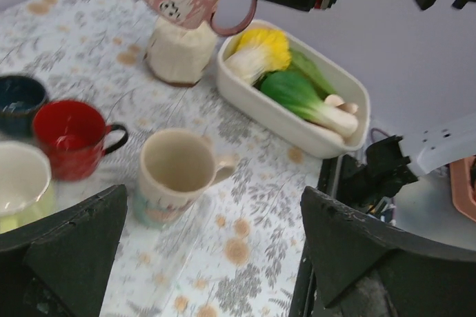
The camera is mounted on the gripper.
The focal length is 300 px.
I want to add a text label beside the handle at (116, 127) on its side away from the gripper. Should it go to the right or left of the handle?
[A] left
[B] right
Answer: [A]
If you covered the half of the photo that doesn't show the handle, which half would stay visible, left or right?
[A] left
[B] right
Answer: [A]
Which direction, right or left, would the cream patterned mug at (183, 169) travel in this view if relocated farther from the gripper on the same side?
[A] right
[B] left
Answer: [B]
